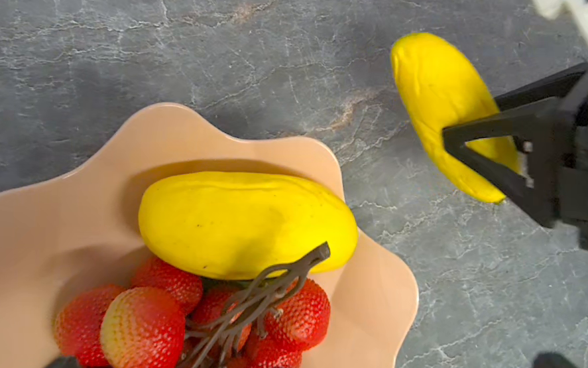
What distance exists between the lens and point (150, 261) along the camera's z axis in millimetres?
258

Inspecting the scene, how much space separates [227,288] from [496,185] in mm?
171

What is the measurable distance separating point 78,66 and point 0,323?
0.150 m

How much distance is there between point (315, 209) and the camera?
0.811 feet

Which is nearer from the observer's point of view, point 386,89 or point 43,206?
point 43,206

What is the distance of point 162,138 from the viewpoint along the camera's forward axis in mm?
247

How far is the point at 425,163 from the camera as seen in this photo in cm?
39.1

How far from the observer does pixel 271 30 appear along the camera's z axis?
35.3 centimetres

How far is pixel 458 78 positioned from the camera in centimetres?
29.7

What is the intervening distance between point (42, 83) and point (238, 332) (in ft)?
0.619

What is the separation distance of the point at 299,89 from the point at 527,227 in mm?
251

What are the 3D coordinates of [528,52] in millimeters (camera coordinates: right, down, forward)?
(258, -136, 478)

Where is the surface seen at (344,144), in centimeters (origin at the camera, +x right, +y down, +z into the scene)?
(4.1, -3.2, 36.2)

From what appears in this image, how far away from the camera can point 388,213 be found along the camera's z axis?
368 millimetres

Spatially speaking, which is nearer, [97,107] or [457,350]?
[97,107]

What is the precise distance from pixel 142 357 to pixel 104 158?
0.312 ft

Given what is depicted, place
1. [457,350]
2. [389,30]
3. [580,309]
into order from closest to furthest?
1. [457,350]
2. [389,30]
3. [580,309]

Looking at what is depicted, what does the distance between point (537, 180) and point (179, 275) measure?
20.1 centimetres

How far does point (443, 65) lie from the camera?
0.297 metres

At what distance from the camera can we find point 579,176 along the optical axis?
8.69 inches

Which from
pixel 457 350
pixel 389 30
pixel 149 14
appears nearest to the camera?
pixel 149 14

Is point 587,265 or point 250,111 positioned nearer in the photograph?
point 250,111

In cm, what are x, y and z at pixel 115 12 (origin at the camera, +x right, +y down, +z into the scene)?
(-12.6, -11.4, 30.5)
